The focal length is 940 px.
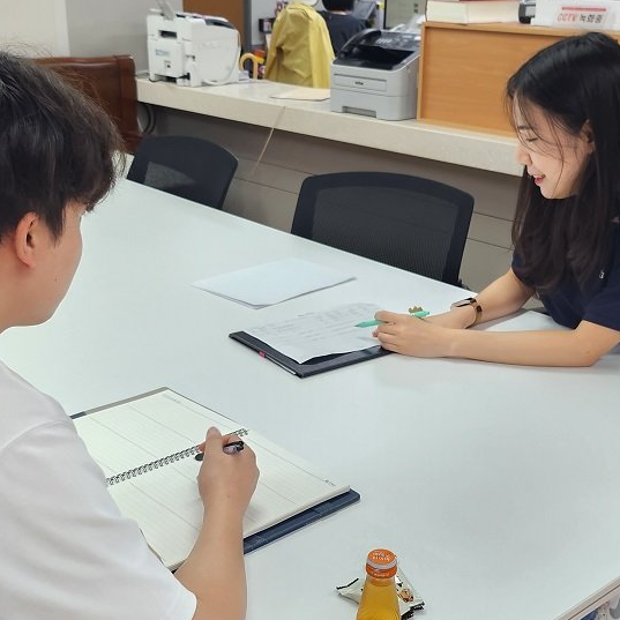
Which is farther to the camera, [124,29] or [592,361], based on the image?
[124,29]

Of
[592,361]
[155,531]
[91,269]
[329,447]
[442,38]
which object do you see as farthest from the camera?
[442,38]

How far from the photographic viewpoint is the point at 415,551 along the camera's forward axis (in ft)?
3.54

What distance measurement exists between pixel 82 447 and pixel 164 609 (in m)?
0.15

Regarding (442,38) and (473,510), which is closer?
(473,510)

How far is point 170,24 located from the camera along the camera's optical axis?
407 centimetres

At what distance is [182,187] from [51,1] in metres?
1.72

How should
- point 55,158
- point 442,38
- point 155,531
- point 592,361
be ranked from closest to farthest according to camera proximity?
1. point 55,158
2. point 155,531
3. point 592,361
4. point 442,38

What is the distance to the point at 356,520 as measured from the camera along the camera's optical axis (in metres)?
1.14

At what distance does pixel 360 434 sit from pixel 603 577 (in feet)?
1.40

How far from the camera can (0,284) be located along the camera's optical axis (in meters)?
0.83

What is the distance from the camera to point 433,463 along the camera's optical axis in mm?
1279

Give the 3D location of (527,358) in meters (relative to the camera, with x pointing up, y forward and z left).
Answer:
(-0.08, 1.60, -0.37)

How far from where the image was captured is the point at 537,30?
2.78m

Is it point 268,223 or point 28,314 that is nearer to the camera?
point 28,314

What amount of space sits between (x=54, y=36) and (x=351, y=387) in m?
3.22

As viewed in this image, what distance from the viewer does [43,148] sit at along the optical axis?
80cm

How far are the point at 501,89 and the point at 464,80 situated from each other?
0.17 m

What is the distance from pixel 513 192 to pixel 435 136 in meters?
0.33

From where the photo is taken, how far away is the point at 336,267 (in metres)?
2.14

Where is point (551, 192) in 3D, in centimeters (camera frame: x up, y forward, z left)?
(20, 163, -42)

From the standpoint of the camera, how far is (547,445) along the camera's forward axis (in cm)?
133

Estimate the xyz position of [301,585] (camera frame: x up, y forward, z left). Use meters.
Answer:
(-0.30, 1.02, 0.01)
